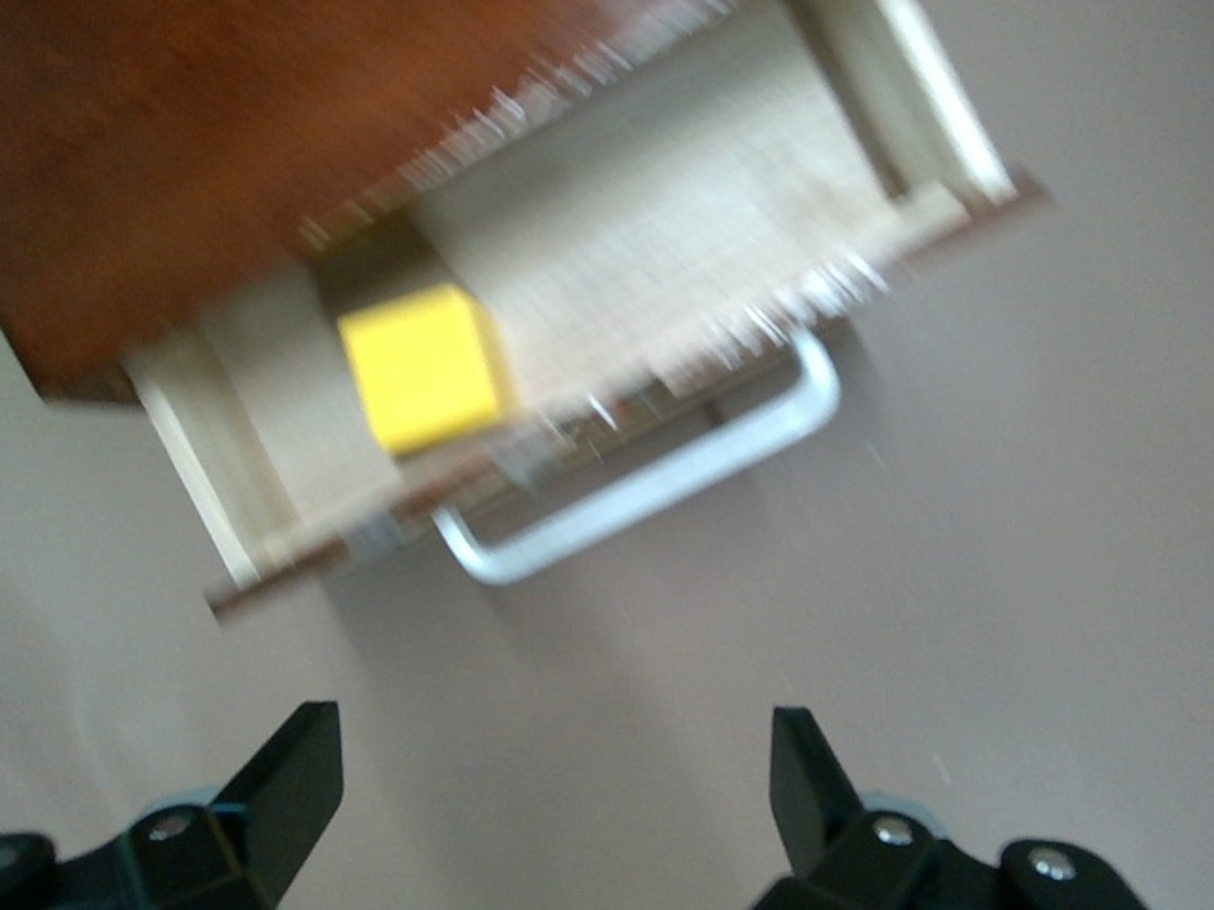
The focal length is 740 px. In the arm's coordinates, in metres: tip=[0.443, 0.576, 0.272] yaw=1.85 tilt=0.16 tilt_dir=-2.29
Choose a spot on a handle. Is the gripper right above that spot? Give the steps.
Handle: at (727, 450)
Going straight down, the gripper lands at: (630, 563)
Gap right in the image ≈ 0.047 m
Gap up in the image ≈ 0.065 m
Image right, in the arm's axes = (cos(yaw), sin(yaw)) = (cos(1.85), sin(1.85)) = (-0.276, 0.961)
Image up, in the arm's axes = (-sin(yaw), cos(yaw)) = (-0.961, -0.276)
Move = gap right · image right + gap up · image up = 0.047 · (-0.276, 0.961) + 0.065 · (-0.961, -0.276) = (-0.075, 0.027) m
Goal = tip + move = (0.443, 0.576) + (-0.075, 0.027) = (0.368, 0.603) m
Length of the move = √((-0.075)² + 0.027²) = 0.080 m
Lined up (within 0.02 m)? 0.080 ≥ 0.02, so no
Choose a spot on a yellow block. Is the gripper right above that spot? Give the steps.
Yellow block: at (423, 351)
Going straight down, the gripper lands at: (630, 563)
Gap right in the image ≈ -0.068 m
Gap up in the image ≈ 0.104 m
Image right, in the arm's axes = (cos(yaw), sin(yaw)) = (cos(1.85), sin(1.85)) = (-0.276, 0.961)
Image up, in the arm's axes = (-sin(yaw), cos(yaw)) = (-0.961, -0.276)
Move = gap right · image right + gap up · image up = -0.068 · (-0.276, 0.961) + 0.104 · (-0.961, -0.276) = (-0.081, -0.094) m
Goal = tip + move = (0.443, 0.576) + (-0.081, -0.094) = (0.362, 0.482) m
Length of the move = √((-0.081)² + (-0.094)²) = 0.124 m
Lined up (within 0.02 m)? 0.124 ≥ 0.02, so no
